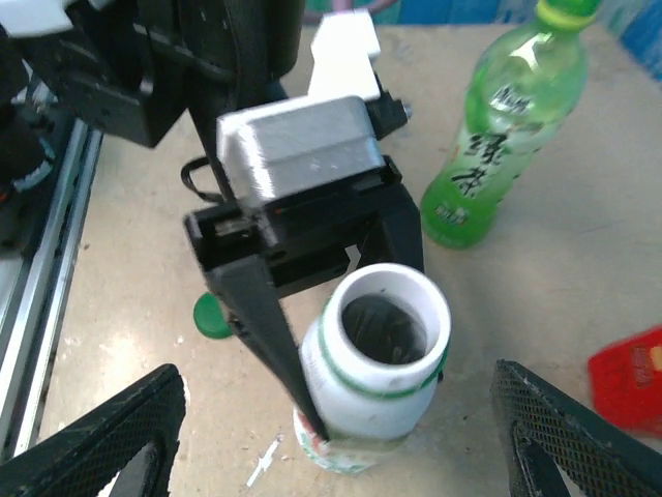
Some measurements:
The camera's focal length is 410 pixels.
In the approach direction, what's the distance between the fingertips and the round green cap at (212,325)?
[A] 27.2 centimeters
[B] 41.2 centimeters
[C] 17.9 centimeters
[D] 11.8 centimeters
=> C
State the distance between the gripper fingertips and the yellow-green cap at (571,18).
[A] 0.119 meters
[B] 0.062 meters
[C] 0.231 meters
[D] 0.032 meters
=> C
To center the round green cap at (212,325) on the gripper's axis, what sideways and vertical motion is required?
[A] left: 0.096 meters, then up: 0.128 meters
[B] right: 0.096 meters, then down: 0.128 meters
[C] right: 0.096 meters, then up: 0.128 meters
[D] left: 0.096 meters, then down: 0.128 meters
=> D
